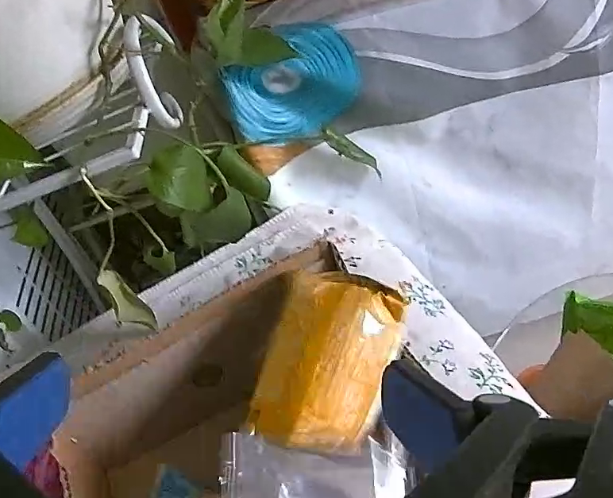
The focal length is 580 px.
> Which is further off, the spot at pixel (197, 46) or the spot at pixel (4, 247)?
the spot at pixel (4, 247)
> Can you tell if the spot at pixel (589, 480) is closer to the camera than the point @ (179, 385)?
yes
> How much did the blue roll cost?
The photo can't tell us what the blue roll cost.
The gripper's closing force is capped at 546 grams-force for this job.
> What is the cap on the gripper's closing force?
546 grams-force
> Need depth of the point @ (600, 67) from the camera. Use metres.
0.433 meters
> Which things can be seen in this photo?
A box holding a yellow-orange package and clear plastic, a roll of blue ribbon or twine, a leafy plant, a white rack, pale fabric and dark gripper fingers with blue pads.
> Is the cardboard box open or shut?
Open
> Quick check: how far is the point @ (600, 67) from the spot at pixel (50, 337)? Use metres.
0.657 meters
